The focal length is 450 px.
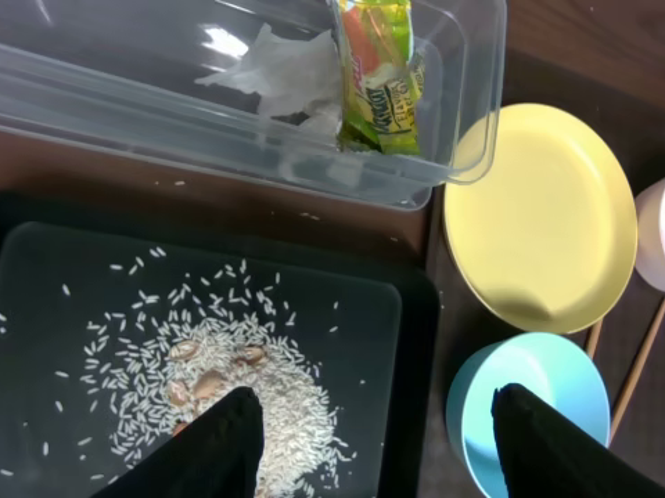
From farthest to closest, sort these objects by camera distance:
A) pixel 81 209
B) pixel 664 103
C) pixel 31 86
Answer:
pixel 664 103
pixel 81 209
pixel 31 86

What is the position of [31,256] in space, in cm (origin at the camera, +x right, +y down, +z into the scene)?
(-17.2, 0.4, 27.3)

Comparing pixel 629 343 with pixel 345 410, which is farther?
pixel 629 343

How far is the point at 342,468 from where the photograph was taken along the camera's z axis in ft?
0.986

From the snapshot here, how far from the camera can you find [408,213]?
0.336 meters

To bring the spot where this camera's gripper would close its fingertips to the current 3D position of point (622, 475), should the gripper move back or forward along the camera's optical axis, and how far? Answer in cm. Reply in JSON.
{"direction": "back", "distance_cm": 4.0}

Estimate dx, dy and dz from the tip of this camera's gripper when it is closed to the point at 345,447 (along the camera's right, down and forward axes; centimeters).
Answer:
(0.1, 10.0, 20.8)

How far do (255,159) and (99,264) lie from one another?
0.113m

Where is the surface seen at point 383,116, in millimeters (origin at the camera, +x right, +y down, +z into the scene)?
(26, -68, 230)

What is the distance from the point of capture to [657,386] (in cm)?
36.9

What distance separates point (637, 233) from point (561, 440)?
0.368 metres

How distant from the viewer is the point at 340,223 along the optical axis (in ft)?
1.057

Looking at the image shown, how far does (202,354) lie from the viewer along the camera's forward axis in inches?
11.33

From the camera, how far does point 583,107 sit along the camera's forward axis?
0.388 m

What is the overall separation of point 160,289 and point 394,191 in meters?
0.165

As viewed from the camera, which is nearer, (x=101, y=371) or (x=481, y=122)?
(x=481, y=122)

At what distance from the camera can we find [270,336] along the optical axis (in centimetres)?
29.9

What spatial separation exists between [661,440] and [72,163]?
501mm

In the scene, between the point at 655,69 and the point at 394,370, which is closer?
the point at 394,370

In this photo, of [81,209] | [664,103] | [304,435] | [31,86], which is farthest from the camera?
[664,103]

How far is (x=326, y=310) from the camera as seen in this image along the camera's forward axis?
311 millimetres

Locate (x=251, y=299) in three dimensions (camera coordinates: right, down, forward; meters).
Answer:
(-0.052, 0.033, 0.300)

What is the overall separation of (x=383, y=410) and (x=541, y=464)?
25.6 centimetres

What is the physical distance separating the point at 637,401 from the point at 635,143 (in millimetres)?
237

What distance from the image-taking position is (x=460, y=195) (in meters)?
0.341

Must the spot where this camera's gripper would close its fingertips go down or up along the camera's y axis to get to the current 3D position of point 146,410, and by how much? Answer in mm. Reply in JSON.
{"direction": "down", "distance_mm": 62}

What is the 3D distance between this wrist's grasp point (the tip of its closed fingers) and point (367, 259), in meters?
0.199
